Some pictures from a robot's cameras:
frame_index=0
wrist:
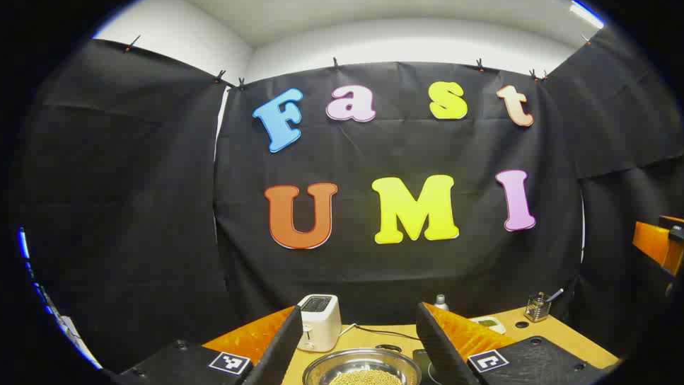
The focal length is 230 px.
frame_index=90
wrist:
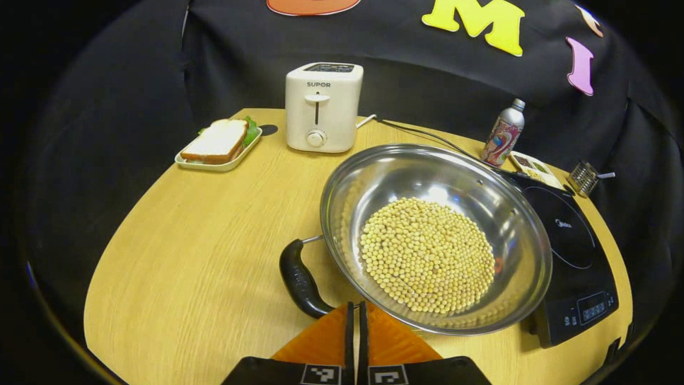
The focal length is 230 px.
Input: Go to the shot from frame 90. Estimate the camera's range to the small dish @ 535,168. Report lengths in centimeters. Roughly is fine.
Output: 43
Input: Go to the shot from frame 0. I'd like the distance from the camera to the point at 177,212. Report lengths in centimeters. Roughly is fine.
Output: 78
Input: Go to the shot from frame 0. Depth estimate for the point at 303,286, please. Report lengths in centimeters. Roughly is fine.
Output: 86
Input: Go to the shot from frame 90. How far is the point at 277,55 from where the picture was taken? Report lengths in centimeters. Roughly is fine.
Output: 50
